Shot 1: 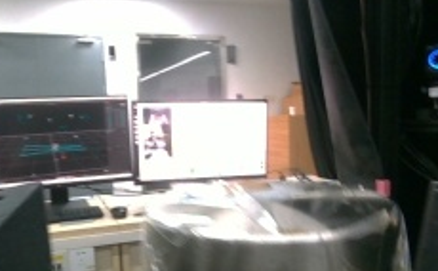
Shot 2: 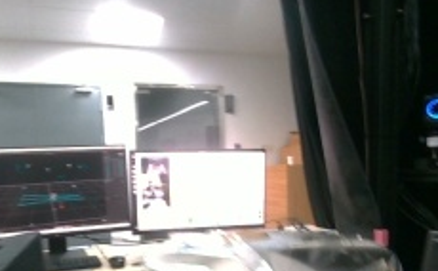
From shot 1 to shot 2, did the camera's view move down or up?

Up.

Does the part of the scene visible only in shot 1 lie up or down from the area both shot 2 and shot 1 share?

Down.

